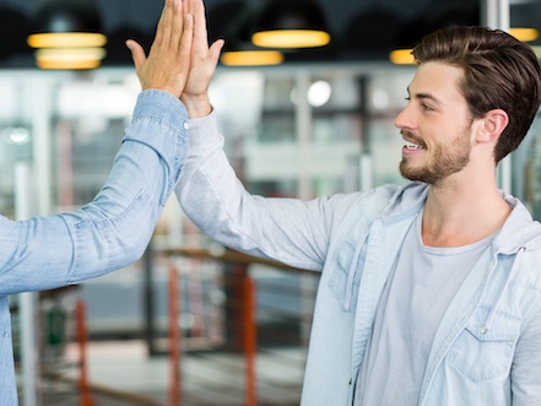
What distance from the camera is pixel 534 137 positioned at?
2.87m

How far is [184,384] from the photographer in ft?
22.1

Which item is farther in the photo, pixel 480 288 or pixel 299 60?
pixel 299 60

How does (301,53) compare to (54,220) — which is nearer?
(54,220)

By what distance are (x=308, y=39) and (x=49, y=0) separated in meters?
1.45

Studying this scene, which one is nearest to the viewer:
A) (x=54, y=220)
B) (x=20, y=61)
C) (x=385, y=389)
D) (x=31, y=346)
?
(x=54, y=220)

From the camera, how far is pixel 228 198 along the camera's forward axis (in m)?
1.85

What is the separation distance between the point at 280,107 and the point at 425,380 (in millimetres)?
6161

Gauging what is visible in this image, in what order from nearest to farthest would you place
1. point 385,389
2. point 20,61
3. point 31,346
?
point 385,389
point 31,346
point 20,61

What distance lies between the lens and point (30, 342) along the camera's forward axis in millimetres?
3230

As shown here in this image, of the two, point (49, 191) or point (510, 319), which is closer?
point (510, 319)

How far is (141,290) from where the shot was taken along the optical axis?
7.59 m

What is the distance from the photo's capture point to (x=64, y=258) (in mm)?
1436

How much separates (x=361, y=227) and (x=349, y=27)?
581 cm

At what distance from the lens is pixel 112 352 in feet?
24.9

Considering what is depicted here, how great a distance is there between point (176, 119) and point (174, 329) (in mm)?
3631

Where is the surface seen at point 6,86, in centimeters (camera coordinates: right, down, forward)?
(-211, -93, 737)

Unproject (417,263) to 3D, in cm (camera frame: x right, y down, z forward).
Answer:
(28, 12, 182)

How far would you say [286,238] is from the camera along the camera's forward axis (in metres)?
1.94

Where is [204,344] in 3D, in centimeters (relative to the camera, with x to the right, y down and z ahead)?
(-54, 114, 754)

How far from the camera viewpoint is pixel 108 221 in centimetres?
145

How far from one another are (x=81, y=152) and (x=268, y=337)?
217 cm

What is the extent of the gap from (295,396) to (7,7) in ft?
12.0
